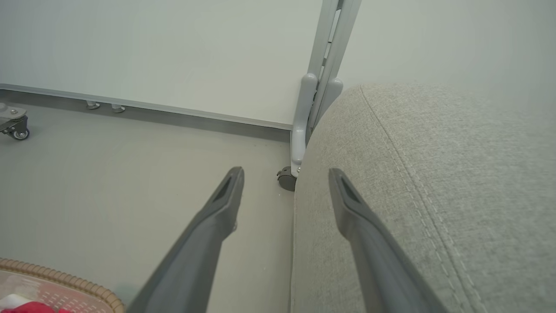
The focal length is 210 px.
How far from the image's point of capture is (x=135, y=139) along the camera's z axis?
2.000 feet

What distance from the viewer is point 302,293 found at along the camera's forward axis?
21.4cm

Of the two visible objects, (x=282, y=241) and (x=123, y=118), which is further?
(x=123, y=118)

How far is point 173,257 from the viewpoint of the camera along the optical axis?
0.063 m

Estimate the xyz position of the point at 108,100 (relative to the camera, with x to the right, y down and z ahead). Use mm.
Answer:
(-501, -166, 619)

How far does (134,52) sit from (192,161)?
1.026 feet

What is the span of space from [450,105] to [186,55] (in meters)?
0.554

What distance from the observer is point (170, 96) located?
1.977 ft

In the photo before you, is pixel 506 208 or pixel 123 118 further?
pixel 123 118

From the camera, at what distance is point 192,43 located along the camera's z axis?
1.682ft

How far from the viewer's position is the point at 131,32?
1.646 ft

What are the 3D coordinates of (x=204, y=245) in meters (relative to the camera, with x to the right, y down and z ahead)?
(-0.024, 0.029, 0.069)

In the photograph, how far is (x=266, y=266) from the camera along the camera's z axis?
398mm

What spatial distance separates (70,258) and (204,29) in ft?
1.751

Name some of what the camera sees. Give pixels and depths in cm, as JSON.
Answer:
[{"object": "castor", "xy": [286, 179], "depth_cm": 52.9}, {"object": "white panel", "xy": [255, 64], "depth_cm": 53.7}, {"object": "grey seat", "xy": [434, 174], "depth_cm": 14.0}]

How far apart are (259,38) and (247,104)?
0.576ft

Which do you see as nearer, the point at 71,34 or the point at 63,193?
the point at 63,193

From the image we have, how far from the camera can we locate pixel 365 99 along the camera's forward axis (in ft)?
0.813
